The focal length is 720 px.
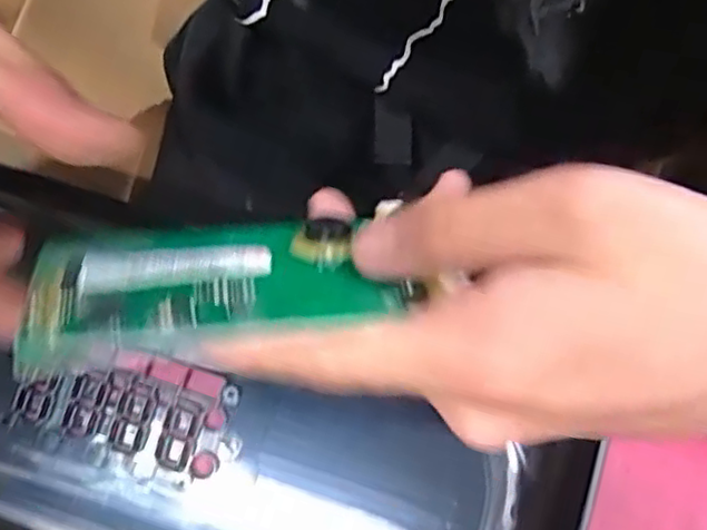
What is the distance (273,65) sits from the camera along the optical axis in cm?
48.6

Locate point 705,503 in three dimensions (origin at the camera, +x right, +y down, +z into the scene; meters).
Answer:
(0.133, 0.090, 0.273)

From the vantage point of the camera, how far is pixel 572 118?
1.316 ft

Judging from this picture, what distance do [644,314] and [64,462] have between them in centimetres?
21.8

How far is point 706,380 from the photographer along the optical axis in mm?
170

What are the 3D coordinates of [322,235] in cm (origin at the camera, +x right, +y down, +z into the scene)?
(-0.9, -0.9, 20.9)

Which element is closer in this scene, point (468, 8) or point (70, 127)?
point (70, 127)

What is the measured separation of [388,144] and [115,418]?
237mm

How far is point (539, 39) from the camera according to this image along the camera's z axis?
0.373m

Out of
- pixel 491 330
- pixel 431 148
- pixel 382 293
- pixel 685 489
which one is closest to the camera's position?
pixel 491 330

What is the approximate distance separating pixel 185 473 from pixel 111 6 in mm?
481

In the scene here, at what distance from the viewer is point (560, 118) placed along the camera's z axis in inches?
15.98

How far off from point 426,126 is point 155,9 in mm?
325

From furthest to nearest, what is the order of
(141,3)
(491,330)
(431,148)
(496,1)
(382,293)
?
(141,3)
(431,148)
(496,1)
(382,293)
(491,330)

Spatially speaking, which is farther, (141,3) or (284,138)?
(141,3)

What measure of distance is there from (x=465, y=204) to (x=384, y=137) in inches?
10.84

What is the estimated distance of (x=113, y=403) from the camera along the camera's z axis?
0.280 m

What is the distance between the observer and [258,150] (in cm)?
48.7

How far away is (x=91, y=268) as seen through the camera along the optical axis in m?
0.189

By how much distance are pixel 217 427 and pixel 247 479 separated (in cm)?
2.3

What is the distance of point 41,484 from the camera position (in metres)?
0.273

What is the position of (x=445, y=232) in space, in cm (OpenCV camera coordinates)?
(2.2, -0.8, 17.5)
